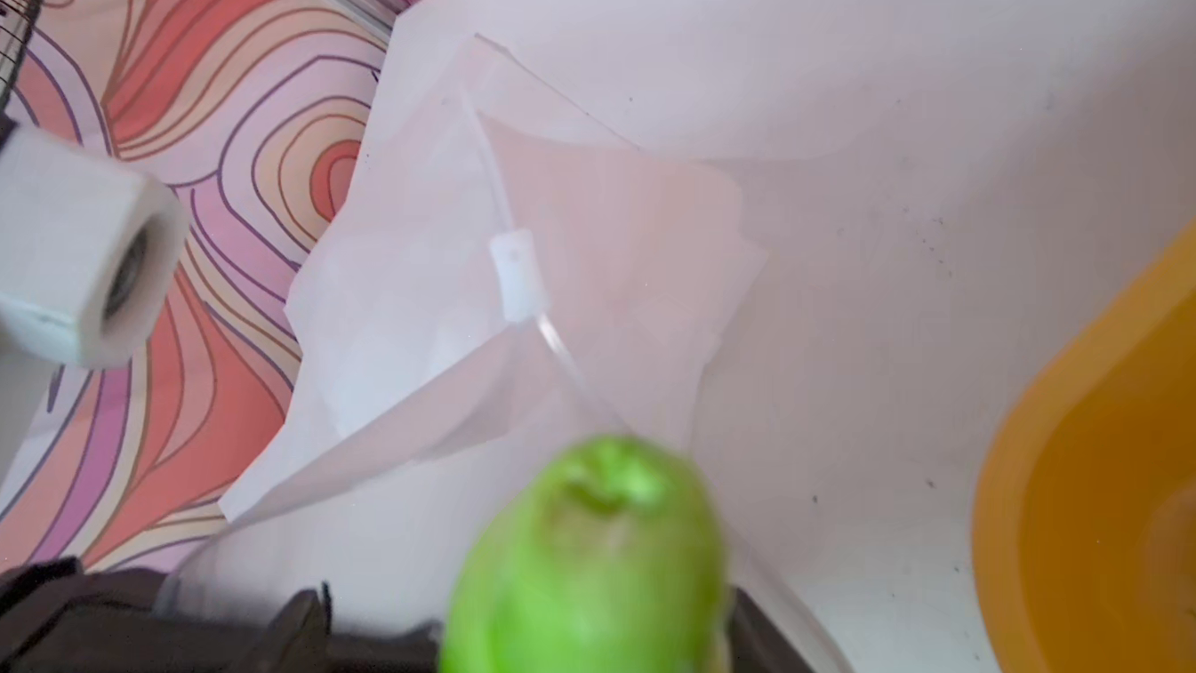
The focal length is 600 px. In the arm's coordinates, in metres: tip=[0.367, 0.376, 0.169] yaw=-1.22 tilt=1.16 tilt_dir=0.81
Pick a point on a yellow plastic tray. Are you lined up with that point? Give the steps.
Yellow plastic tray: at (1189, 510)
Going straight down, the gripper lands at: (870, 632)
Gap right in the image: about 0.081 m
Gap up in the image: about 0.025 m
Image right, in the arm's axes = (cos(yaw), sin(yaw)) = (cos(-1.22), sin(-1.22)) = (0.344, -0.939)
Image up, in the arm's axes = (-sin(yaw), cos(yaw)) = (0.939, 0.344)
Move = gap right * image right + gap up * image up = 0.081 * (0.344, -0.939) + 0.025 * (0.939, 0.344) = (0.051, -0.067) m
Target = tip + move = (0.367, 0.376) + (0.051, -0.067) = (0.418, 0.309) m
Distance to move = sqrt(0.051^2 + (-0.067)^2) = 0.084 m
Lined up (within 0.02 m)? 0.084 >= 0.02, so no
